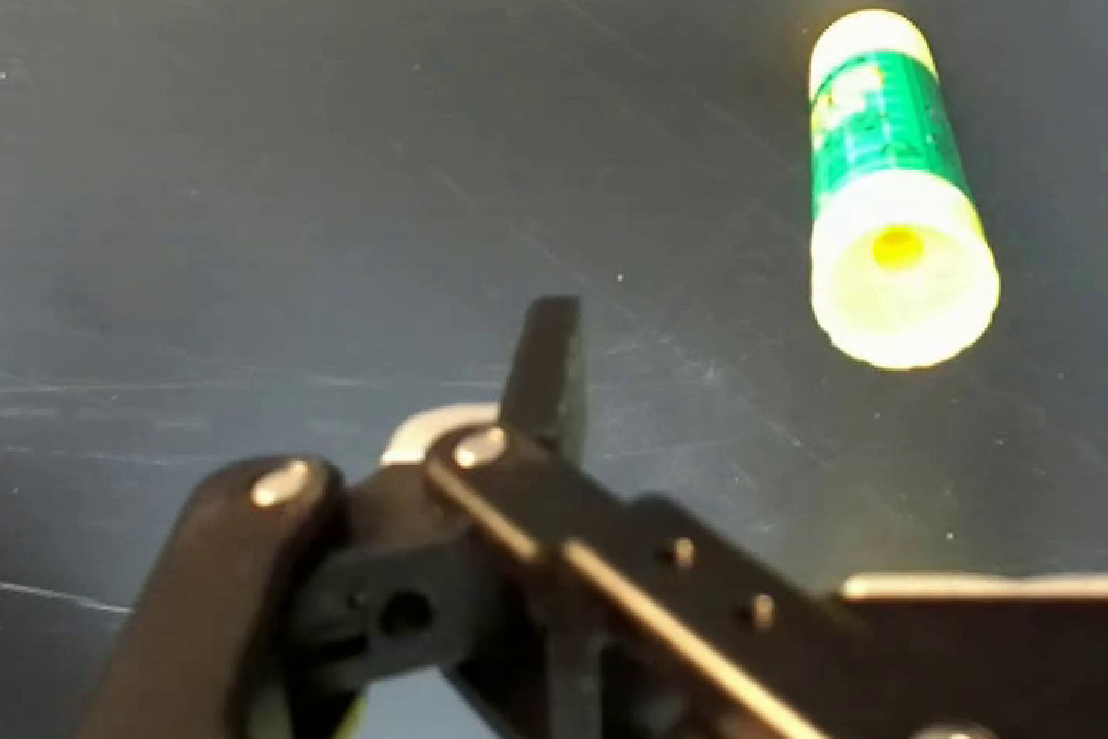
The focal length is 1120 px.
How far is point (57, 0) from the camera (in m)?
0.303
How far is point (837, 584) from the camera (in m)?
0.373
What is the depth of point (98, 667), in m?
0.428
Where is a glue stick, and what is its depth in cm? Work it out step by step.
Pixel: (885, 121)
Edges: (811, 190), (969, 190)
Size in pixels = 969 - 811 = 158 px
Physical size: about 2.9 cm
Depth = focal length * physical size / size in pixels = 1120 * 2.9 / 158 = 20.6 cm
